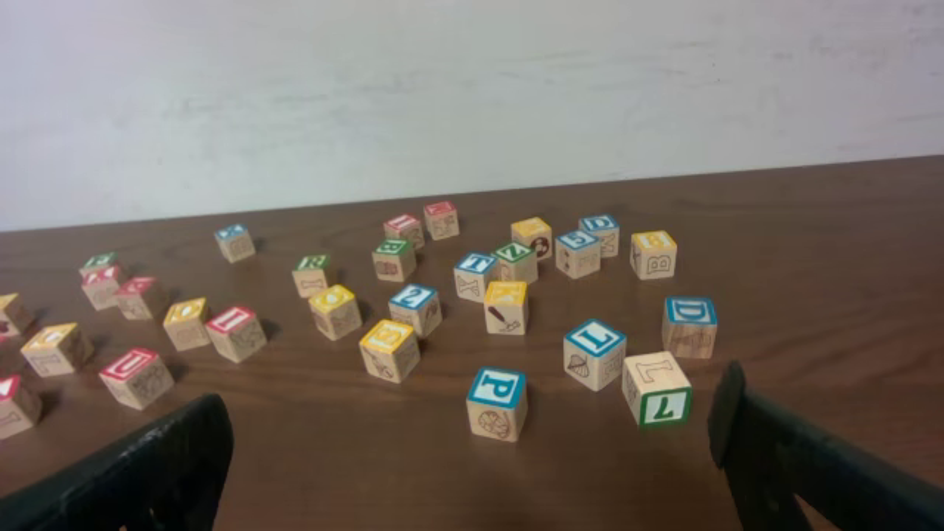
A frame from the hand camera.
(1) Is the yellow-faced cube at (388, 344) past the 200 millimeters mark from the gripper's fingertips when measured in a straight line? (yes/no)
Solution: yes
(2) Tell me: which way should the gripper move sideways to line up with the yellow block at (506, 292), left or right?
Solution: right
